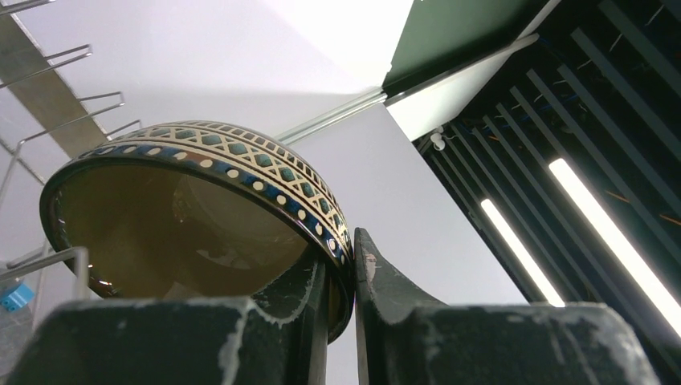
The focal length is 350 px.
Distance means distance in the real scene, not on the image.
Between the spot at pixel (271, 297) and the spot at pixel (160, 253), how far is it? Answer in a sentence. Measured in 3D, the distance from the spot at pixel (160, 253) to the spot at pixel (271, 297) is 114 mm.
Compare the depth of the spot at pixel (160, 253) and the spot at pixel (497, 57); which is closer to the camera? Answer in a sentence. From the camera's viewpoint, the closer of the spot at pixel (160, 253) and the spot at pixel (497, 57) is the spot at pixel (160, 253).
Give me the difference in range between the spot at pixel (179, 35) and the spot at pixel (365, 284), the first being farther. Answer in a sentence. The spot at pixel (179, 35) sits deeper in the scene than the spot at pixel (365, 284), by 407 mm.
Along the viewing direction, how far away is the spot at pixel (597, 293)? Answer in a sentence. The spot at pixel (597, 293) appears at a camera distance of 2251 mm.
